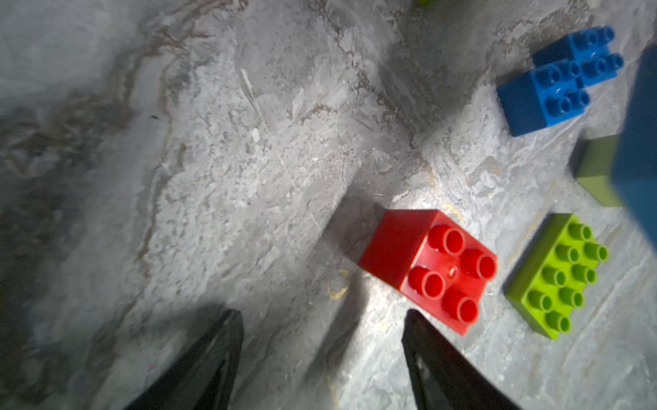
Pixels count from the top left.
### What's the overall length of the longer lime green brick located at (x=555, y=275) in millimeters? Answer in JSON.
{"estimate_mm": 66}

